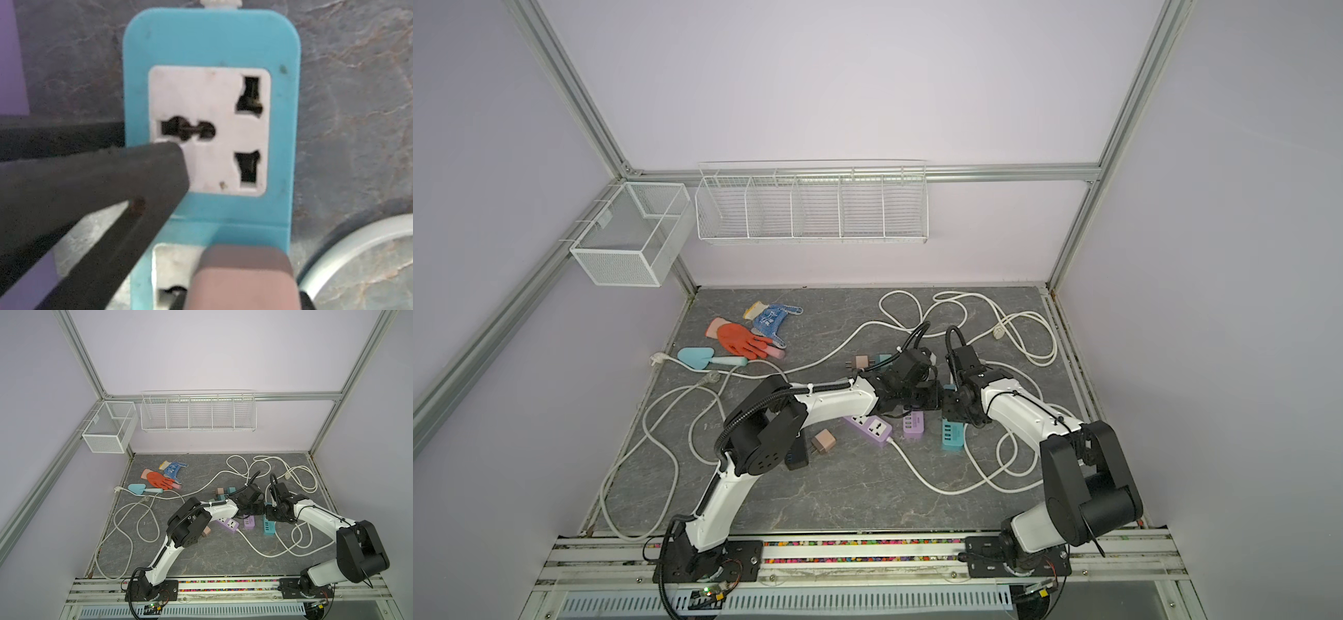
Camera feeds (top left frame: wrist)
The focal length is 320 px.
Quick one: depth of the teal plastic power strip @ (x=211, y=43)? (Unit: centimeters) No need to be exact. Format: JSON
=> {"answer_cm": 8}
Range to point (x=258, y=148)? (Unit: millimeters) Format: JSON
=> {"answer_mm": 89}
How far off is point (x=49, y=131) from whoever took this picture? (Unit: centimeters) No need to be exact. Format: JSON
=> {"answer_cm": 9}
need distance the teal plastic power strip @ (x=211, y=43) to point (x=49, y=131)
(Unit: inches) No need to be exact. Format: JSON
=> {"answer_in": 2}
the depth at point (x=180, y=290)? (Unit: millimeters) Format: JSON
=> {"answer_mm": 104}
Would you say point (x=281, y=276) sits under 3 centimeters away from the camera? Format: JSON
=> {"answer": false}
